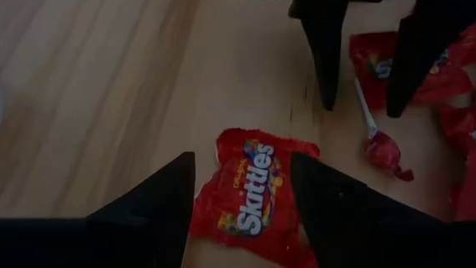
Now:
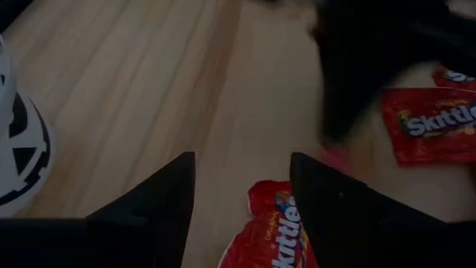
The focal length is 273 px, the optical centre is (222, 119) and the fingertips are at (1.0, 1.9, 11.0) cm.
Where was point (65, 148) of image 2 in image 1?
[14, 103]
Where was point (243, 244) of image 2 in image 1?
[211, 193]
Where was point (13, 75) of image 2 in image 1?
out of view
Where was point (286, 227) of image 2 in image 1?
[255, 174]
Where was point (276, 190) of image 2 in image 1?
[245, 138]
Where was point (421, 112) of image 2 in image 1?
[388, 54]
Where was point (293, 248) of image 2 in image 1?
[261, 194]
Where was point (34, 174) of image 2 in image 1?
out of view
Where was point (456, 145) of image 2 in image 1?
[421, 86]
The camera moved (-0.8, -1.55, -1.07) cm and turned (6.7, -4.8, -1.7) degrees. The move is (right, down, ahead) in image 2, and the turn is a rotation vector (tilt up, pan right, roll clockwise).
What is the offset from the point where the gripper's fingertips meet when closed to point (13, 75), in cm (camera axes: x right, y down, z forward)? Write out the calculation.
Match in image 1: out of view, so can't triangulate
Depth by eye: about 17.4 cm
Right of the camera: about -13.5 cm
Down from the camera: about -2.9 cm
Offset = (right, down, depth) - fingertips = (-13.5, -2.9, 17.4) - (1.0, 1.9, 11.0) = (-14.5, -4.8, 6.4) cm
Is that point where the fingertips would close? no
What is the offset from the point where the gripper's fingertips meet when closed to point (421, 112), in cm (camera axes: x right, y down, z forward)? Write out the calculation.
Match in image 1: (388, 54)
Lens distortion: small
Without the rotation = (388, 54) rotated by (-6.7, 4.8, 1.7) degrees = (419, 90)
Disparity in y = 90 - 112 = -22 px
Pixels from centre = 90 - 119 = -29 px
Depth = (focal length * move down - pixels from centre * move ahead) / disparity = (273 * (-1.55) - (-29) * (-1.07)) / (-22) = (-423.15 - 31.03) / (-22) = -454.18 / (-22) = 20.6 cm
Right of the camera: about 15.2 cm
Down from the camera: about -0.6 cm
Offset = (right, down, depth) - fingertips = (15.2, -0.6, 20.6) - (1.0, 1.9, 11.0) = (14.2, -2.5, 9.6) cm
Is that point where the fingertips would close? no
